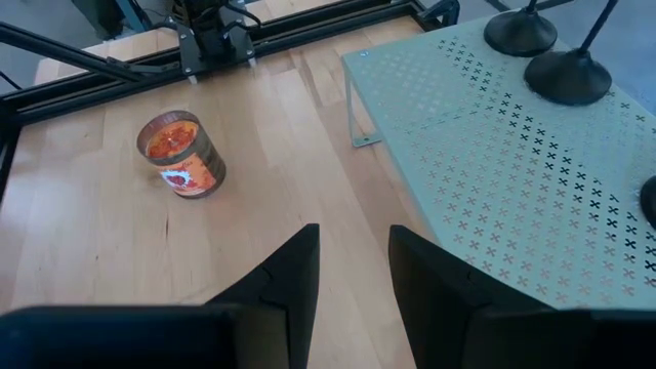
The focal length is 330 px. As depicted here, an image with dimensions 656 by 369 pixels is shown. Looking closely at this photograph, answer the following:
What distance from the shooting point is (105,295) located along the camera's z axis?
38.0 centimetres

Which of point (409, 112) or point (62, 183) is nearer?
point (409, 112)

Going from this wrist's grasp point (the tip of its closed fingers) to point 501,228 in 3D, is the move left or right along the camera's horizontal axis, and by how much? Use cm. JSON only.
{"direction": "right", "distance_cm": 11.5}

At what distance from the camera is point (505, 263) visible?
0.222 meters

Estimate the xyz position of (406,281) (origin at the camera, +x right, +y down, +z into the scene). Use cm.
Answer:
(2.1, 2.6, 8.9)

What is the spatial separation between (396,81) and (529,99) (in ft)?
0.400

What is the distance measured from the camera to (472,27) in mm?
370

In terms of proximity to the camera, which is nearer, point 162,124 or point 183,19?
point 162,124

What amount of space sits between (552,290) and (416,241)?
0.579 ft

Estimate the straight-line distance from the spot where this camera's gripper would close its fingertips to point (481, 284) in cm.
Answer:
4.7

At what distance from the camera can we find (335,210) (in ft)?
1.355

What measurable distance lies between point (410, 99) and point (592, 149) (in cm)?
15.3

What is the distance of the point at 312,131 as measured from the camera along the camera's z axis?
19.16 inches

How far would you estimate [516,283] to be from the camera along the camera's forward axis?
21.5 centimetres

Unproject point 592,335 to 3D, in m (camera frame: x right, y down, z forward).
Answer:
(0.029, 0.017, 0.036)

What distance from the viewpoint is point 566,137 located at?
0.274 meters

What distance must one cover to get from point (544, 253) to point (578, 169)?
0.083m

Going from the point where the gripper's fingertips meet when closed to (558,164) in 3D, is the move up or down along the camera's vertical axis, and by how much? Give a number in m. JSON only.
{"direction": "up", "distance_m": 0.034}

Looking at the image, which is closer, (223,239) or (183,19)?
(223,239)

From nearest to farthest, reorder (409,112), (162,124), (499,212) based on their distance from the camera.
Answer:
(499,212), (409,112), (162,124)

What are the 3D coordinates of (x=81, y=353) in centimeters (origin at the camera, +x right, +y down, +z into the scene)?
(-2.5, 1.7, 3.4)

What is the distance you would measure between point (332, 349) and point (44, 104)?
0.613m

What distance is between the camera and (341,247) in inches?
15.20

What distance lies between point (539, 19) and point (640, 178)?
0.604 ft

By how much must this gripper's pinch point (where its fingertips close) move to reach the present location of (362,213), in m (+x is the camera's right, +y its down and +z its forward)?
(0.033, 0.018, 0.298)

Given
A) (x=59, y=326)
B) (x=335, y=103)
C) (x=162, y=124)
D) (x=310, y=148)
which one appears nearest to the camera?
(x=59, y=326)

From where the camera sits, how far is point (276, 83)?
0.552 metres
